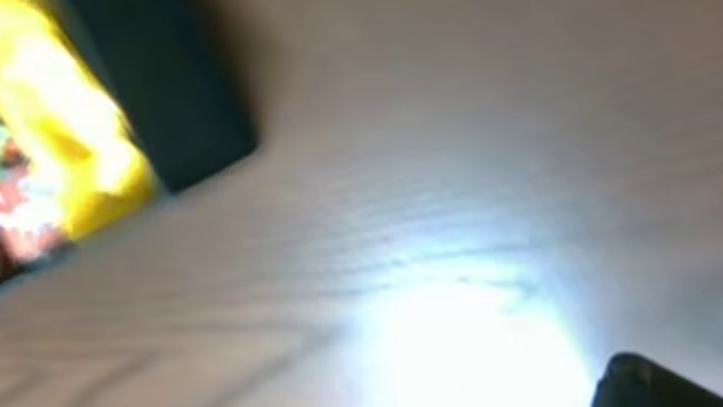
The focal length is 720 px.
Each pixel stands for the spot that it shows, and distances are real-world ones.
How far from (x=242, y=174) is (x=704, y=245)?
184 millimetres

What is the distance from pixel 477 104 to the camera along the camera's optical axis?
0.288 meters

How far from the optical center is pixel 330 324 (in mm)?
336

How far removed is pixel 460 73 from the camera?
286mm

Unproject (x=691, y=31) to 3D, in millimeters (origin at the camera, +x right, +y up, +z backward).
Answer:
(111, 59, -260)

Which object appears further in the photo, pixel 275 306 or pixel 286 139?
pixel 275 306

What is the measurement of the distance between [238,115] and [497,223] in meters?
0.119

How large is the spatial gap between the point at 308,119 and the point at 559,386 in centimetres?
14.9

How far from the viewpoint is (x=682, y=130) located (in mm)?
270

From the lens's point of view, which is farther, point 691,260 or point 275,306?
point 275,306

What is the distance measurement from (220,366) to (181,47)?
0.538ft

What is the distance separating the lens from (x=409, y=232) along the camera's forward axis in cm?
31.2

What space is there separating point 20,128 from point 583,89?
0.215m

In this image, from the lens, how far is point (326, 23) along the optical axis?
11.61 inches

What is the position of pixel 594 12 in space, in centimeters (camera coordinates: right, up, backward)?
(8.2, 6.9, -26.6)

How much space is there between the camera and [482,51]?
281 mm

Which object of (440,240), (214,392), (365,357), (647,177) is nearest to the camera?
(647,177)

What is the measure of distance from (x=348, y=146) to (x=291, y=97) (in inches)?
1.29

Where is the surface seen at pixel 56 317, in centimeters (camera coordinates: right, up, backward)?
(-17.4, -6.6, -39.0)

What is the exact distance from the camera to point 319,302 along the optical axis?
335 millimetres

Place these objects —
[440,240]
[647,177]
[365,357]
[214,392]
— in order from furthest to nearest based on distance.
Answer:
[214,392] > [365,357] > [440,240] > [647,177]

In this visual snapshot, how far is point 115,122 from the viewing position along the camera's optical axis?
0.856 ft

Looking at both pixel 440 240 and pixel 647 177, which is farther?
pixel 440 240
